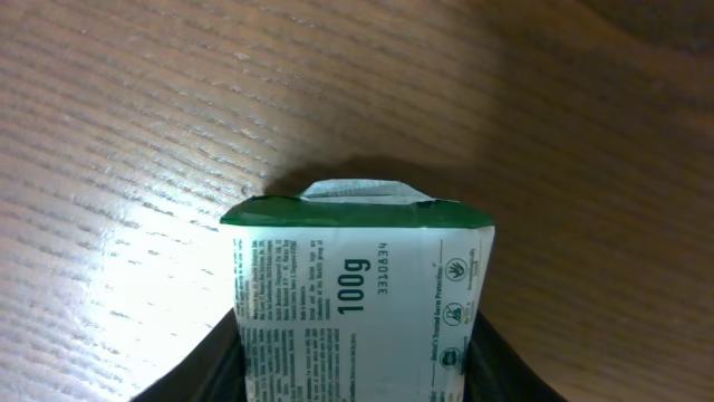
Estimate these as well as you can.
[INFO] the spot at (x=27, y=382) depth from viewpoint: 10.3 cm
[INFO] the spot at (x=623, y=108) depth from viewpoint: 9.8 cm
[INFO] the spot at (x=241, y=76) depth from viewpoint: 9.2 cm
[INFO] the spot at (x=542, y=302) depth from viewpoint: 10.7 cm
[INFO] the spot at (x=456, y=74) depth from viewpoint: 9.4 cm
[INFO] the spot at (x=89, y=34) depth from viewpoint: 8.8 cm
